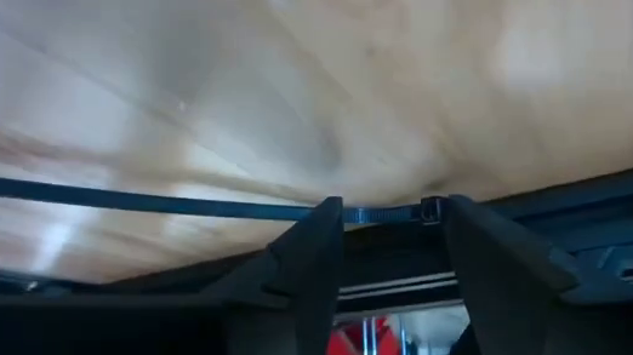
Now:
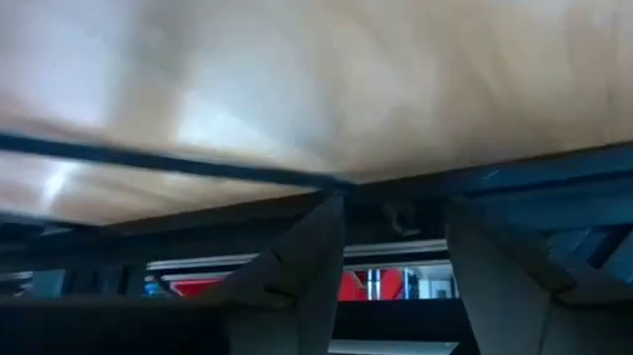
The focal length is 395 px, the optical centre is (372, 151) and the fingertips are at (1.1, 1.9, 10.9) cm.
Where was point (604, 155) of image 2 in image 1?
[559, 194]
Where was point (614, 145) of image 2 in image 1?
[567, 183]
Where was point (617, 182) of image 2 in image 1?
[573, 215]
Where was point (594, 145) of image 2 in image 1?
[548, 186]
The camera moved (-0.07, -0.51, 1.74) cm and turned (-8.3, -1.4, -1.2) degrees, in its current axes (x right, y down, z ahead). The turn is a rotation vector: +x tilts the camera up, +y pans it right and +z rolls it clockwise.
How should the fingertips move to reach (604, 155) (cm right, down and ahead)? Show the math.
Same point in image 1: (559, 194)
Lens distortion: small
Corrected for the turn = (559, 194) rotated by (8.3, 1.4, 1.2) degrees = (569, 141)
Parallax in x = 569 - 604 = -35 px
Pixels from centre = 569 - 372 = 197 px
Depth = (focal length * move right - pixels from centre * move ahead) / parallax = (395 * (-0.07) - 197 * 1.74) / (-35) = (-27.65 - 342.78) / (-35) = -370.43 / (-35) = 10.6 cm
Right of the camera = (x - centre x) * depth / focal length = (604 - 372) * 10.6 / 395 = 6.2 cm
Down from the camera = (y - centre y) * depth / focal length = (155 - 151) * 10.6 / 395 = 0.1 cm
Offset = (right, down, depth) - fingertips = (6.2, 0.1, 10.6) - (1.1, 1.9, 10.9) = (5.1, -1.8, -0.3) cm
Is that point where the fingertips would close? no
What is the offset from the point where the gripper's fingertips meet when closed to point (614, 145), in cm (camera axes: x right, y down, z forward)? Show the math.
Same point in image 1: (567, 183)
Lens distortion: small
Corrected for the turn = (567, 183) rotated by (8.3, 1.4, 1.2) degrees = (579, 130)
Parallax in x = 579 - 614 = -35 px
Pixels from centre = 579 - 372 = 207 px
Depth = (focal length * move right - pixels from centre * move ahead) / parallax = (395 * (-0.07) - 207 * 1.74) / (-35) = (-27.65 - 360.18) / (-35) = -387.83 / (-35) = 11.1 cm
Right of the camera = (x - centre x) * depth / focal length = (614 - 372) * 11.1 / 395 = 6.8 cm
Down from the camera = (y - centre y) * depth / focal length = (145 - 151) * 11.1 / 395 = -0.2 cm
Offset = (right, down, depth) - fingertips = (6.8, -0.2, 11.1) - (1.1, 1.9, 10.9) = (5.7, -2.1, 0.2) cm
Is that point where the fingertips would close? no
